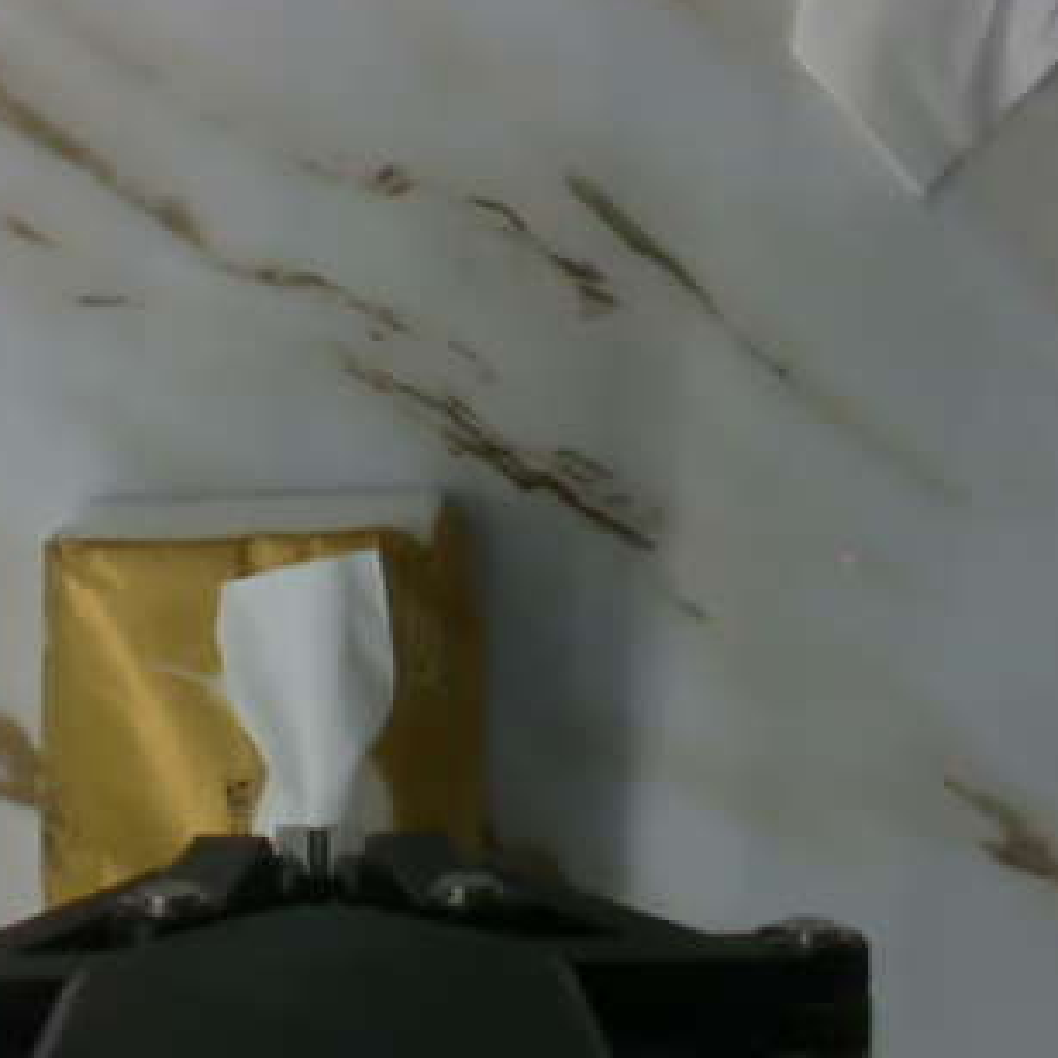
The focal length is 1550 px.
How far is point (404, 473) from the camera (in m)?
0.374
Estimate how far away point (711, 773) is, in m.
0.379
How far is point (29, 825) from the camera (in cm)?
38.2
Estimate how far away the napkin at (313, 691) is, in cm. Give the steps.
Physical size ≈ 3.4 cm
Opposite edges: (226, 699), (395, 684)
Apparent size = √((395 - 226)² + (699 - 684)²) = 170 px
Depth = focal length × physical size / apparent size = 1550 × 3.4 / 170 = 31.0 cm
